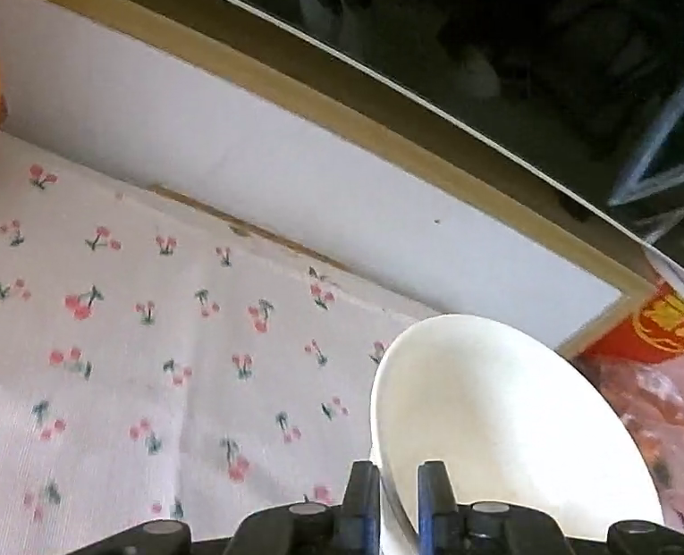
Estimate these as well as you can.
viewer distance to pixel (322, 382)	314 mm
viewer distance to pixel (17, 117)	302 mm
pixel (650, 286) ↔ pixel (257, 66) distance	292 mm
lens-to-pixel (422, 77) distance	258 mm
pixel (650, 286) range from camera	417 mm
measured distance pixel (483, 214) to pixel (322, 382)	135 mm
